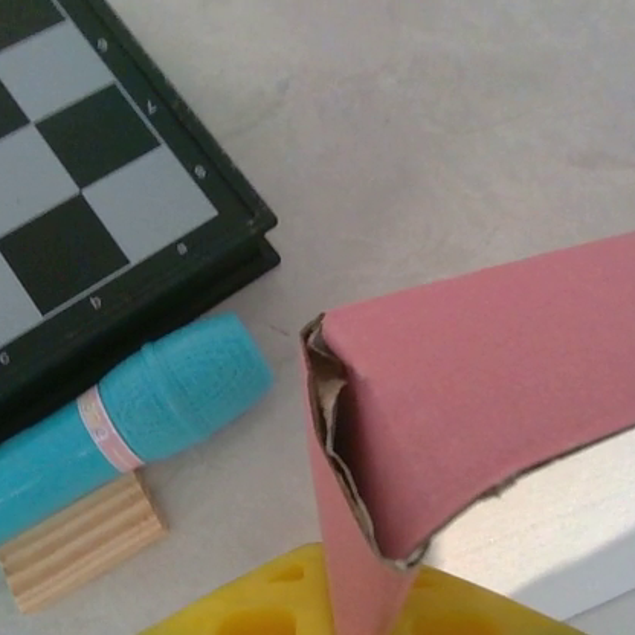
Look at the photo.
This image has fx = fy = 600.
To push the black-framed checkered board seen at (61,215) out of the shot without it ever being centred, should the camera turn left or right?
right

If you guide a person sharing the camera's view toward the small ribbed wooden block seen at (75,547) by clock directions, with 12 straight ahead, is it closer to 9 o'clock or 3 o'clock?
9 o'clock

